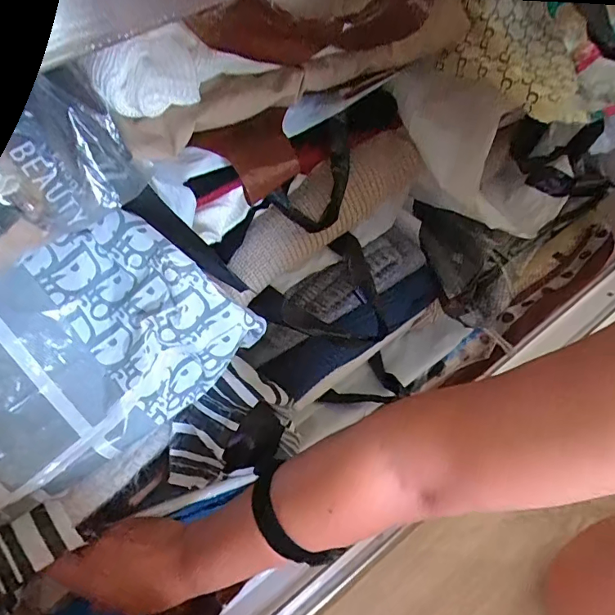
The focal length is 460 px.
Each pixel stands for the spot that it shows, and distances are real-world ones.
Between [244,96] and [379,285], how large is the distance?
0.870 ft

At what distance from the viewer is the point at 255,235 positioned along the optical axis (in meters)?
0.417

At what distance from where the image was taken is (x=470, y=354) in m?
0.618

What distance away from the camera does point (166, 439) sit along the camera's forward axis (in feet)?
1.415

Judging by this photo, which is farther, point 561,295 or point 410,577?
point 561,295

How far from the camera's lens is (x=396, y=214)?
507mm

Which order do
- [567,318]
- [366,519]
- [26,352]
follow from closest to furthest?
[26,352] → [366,519] → [567,318]

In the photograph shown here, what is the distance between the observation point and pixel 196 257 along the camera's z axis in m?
0.363

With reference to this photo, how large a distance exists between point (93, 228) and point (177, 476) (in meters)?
0.266

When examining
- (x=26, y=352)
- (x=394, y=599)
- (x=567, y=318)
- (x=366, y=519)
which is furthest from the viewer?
(x=567, y=318)

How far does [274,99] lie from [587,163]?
1.663ft

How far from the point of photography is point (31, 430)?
28.4 cm

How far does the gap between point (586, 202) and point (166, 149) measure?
1.965 feet

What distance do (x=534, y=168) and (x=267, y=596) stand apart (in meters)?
0.567

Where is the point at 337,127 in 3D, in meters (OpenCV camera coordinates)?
(0.025, -0.152, 0.390)

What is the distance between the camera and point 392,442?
0.928ft

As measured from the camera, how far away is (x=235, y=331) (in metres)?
0.320

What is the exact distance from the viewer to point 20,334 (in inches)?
11.10

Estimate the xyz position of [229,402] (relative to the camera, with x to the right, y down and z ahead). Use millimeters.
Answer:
(-68, 83, 403)

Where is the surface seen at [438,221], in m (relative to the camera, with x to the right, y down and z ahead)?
(0.154, -0.101, 0.544)

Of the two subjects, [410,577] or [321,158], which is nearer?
[321,158]

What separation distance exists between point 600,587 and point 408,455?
1.113ft
